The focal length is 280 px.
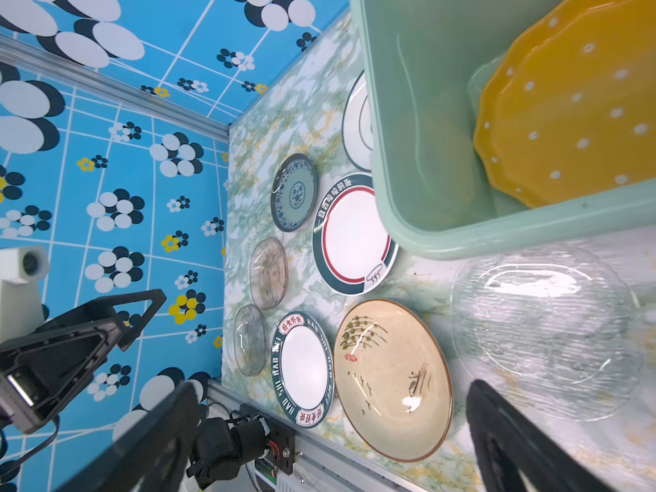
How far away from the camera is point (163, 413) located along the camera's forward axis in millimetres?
77

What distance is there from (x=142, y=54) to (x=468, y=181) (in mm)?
773

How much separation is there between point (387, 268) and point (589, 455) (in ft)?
0.798

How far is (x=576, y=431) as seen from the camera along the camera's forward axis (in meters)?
0.242

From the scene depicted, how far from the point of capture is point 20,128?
23.83 inches

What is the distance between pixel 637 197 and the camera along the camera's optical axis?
97mm

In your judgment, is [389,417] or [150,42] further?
[150,42]

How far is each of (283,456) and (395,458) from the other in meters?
0.281

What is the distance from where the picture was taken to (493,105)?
291 millimetres

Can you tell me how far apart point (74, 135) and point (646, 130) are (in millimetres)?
993

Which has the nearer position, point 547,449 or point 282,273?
point 547,449

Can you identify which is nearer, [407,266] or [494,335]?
[494,335]

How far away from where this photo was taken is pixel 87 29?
1.897ft

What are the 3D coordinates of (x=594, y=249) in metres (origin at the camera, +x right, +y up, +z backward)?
(0.236, -0.002, -0.240)

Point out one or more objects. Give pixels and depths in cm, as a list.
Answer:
- yellow dotted plate (587, 111): 23.8 cm

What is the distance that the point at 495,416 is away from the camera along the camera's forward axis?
8.1 cm

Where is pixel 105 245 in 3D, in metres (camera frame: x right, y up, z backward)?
(-0.550, 0.001, -0.685)

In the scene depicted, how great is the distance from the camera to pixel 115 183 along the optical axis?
2.339 feet
